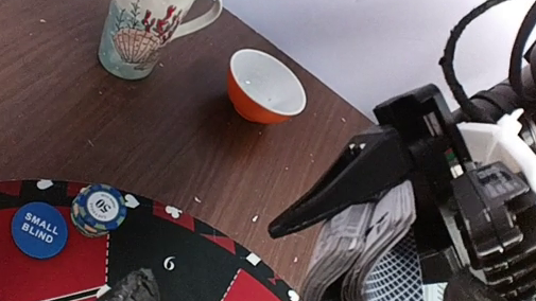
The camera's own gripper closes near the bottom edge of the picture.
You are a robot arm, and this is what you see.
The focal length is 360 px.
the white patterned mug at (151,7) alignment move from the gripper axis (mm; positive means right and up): -152, 46
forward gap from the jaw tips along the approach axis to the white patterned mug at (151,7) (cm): 27.3
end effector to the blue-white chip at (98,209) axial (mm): 123
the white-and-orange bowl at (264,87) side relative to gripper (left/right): left
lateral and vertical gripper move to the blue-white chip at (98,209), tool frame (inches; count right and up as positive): -6.3, -3.3
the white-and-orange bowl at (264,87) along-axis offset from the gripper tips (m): 0.415
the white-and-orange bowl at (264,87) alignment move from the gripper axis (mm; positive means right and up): -57, -93
